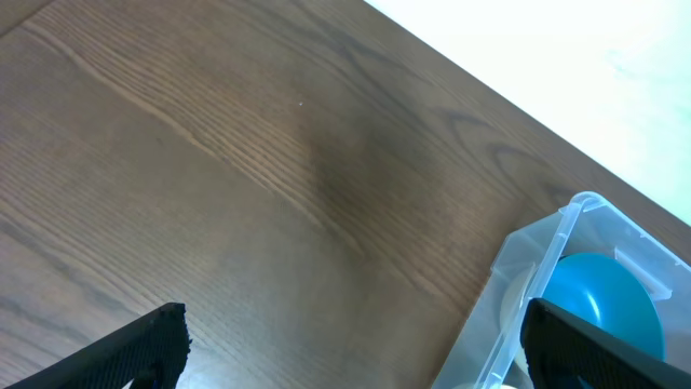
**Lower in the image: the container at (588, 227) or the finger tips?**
the finger tips

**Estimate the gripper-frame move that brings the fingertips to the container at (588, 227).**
right 28.3 cm, down 14.1 cm, forward 27.8 cm

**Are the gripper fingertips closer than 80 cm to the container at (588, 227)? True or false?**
true

